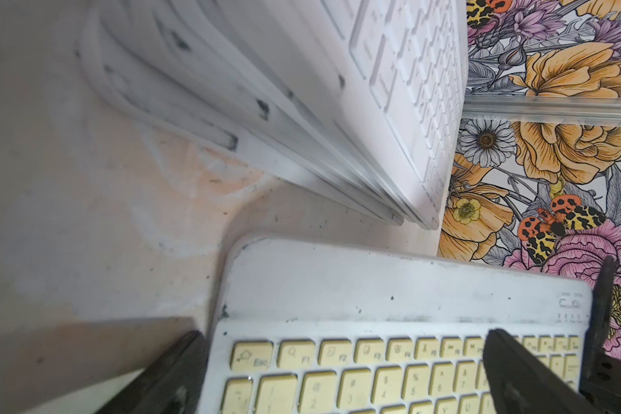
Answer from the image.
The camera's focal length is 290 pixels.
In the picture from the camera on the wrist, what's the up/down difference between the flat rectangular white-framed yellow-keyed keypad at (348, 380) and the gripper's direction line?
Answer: Down by 0.031m.
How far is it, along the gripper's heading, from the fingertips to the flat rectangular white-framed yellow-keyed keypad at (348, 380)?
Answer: 0.008m.
